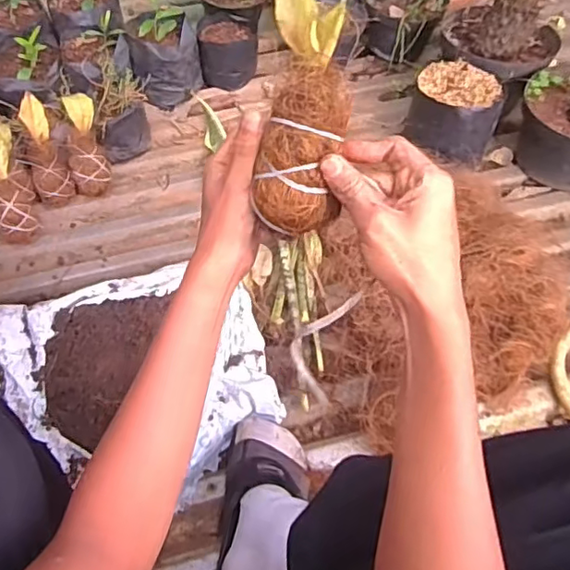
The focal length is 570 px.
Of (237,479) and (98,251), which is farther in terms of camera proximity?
(98,251)

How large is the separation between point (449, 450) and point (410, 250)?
0.129 meters

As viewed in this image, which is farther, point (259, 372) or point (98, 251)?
point (98, 251)

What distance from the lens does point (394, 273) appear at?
395mm

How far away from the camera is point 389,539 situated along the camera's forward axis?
0.418m

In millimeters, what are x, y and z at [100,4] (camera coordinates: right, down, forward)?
(-397, -606, 1139)

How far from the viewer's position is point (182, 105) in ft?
3.938

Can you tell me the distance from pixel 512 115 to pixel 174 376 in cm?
100.4

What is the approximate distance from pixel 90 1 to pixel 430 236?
1.072 m

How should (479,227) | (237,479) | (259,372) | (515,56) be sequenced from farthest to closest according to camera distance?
(515,56), (479,227), (259,372), (237,479)

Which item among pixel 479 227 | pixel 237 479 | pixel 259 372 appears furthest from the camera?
pixel 479 227

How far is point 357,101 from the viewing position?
4.112 ft

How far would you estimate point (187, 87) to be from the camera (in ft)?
3.872

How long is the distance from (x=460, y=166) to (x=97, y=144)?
0.650 meters

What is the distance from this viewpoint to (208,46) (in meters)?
1.177

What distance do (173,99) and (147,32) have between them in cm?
14.6

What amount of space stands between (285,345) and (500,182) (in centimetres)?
53.6

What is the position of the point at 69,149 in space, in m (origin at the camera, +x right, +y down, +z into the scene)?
(-0.396, -0.250, 0.983)

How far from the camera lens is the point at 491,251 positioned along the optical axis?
918 millimetres

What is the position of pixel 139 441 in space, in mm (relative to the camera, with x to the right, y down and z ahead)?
(-114, 118, 435)

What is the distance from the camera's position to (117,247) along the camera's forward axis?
1.018 metres

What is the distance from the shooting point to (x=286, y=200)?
411 mm

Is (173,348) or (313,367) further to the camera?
(313,367)
